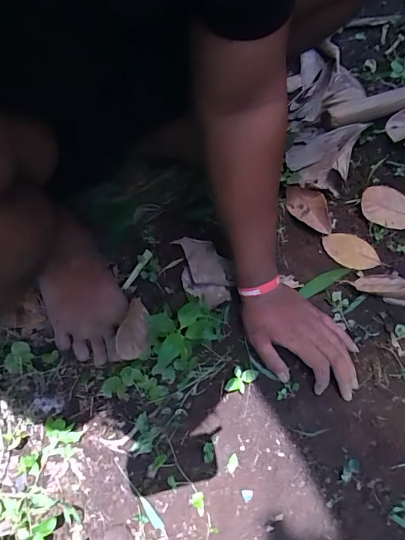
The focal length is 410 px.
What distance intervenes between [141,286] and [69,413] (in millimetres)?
193

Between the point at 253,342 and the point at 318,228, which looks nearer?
the point at 253,342

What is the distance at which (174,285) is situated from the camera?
0.613 metres

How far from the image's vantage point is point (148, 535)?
46.7 cm

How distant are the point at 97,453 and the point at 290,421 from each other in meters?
0.242

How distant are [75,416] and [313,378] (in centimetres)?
30.9

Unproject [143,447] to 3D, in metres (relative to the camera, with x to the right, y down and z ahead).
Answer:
(-0.071, 0.216, 0.501)

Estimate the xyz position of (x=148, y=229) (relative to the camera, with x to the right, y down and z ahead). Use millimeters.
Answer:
(-81, -61, 626)

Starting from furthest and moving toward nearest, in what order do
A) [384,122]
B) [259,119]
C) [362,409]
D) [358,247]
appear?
[384,122] > [358,247] > [362,409] > [259,119]

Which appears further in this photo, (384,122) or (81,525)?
(384,122)

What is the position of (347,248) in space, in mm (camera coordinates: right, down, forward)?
(218, -33, 617)

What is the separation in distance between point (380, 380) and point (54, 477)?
421 mm

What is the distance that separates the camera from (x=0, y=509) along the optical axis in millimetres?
456

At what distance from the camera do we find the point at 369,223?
0.629 meters

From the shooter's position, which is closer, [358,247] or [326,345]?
[326,345]

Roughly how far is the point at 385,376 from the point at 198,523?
29.5 centimetres

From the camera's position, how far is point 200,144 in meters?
0.633

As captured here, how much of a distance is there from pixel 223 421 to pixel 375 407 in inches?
7.60

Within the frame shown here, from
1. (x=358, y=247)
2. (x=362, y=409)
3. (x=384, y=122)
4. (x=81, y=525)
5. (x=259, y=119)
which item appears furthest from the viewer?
(x=384, y=122)

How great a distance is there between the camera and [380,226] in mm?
622

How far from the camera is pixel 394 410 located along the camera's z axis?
1.705 feet

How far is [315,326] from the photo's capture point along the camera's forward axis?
1.749ft

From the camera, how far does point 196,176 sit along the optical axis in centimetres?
64.7
